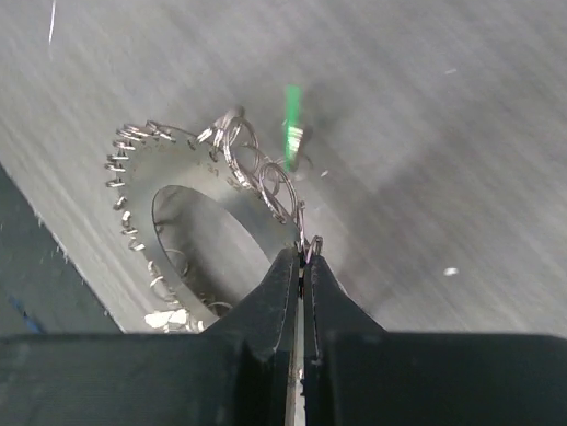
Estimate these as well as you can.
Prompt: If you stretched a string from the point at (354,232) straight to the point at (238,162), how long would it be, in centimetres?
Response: ~7.9 centimetres

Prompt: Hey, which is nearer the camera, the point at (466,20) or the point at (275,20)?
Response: the point at (466,20)

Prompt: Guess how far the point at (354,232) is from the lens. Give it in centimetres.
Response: ~22.0 centimetres

